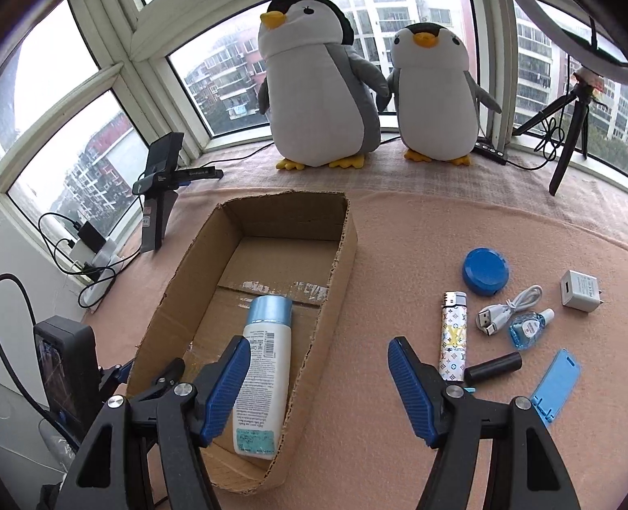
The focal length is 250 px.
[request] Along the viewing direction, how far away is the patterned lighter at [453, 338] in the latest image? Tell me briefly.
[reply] Around 17.6 cm.
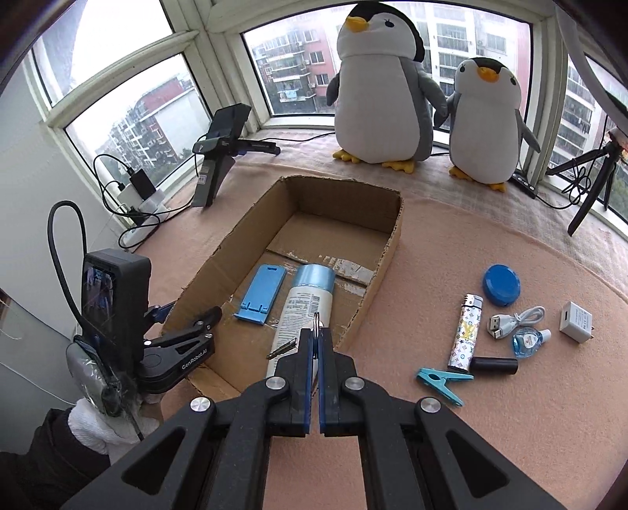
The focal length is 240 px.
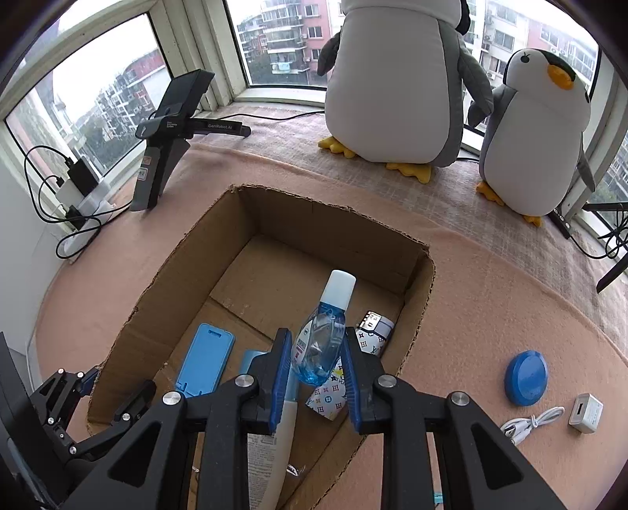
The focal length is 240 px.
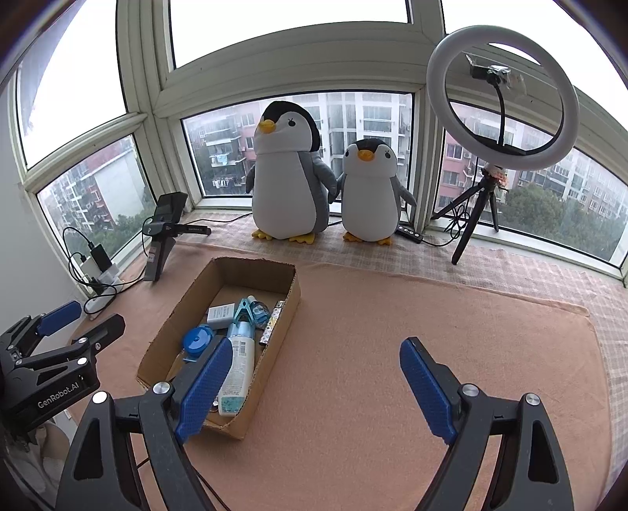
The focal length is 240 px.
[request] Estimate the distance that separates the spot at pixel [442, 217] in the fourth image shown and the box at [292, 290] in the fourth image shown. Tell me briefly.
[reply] Somewhere around 43.1 cm.
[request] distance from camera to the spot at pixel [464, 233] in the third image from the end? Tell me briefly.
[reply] I'd say 27.0 cm.
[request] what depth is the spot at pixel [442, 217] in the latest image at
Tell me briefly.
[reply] Around 53.5 cm.
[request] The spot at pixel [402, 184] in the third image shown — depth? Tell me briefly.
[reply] Somewhere near 25.6 cm.
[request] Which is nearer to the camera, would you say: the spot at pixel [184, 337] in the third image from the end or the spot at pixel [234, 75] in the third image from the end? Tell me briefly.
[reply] The spot at pixel [184, 337] in the third image from the end is closest.
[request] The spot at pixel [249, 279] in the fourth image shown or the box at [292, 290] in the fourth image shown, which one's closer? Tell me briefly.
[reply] The box at [292, 290] in the fourth image shown.
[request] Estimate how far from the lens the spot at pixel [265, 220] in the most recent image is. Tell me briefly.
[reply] Roughly 52.2 cm from the viewpoint.
